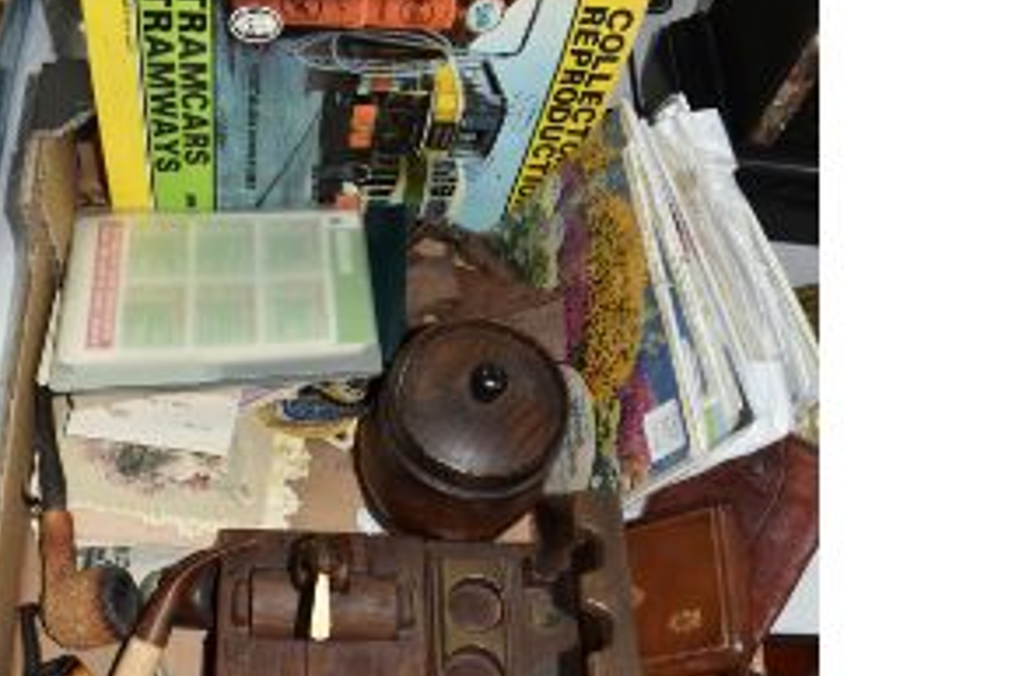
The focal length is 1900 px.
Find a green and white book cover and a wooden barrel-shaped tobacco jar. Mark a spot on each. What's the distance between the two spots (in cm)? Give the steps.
Green and white book cover: pixel (215, 299), depth ≈ 93.4 cm
Wooden barrel-shaped tobacco jar: pixel (460, 432), depth ≈ 83.7 cm
Difference in the image plane ≈ 13.8 cm
Depth difference = 93.4 - 83.7 = 9.7 cm
Distance = √(difference in the image plane² + depth difference²) = √(13.8² + 9.7²) = 16.9 cm
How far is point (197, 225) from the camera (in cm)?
96.7
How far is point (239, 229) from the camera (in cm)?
96.7
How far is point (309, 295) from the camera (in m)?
0.936
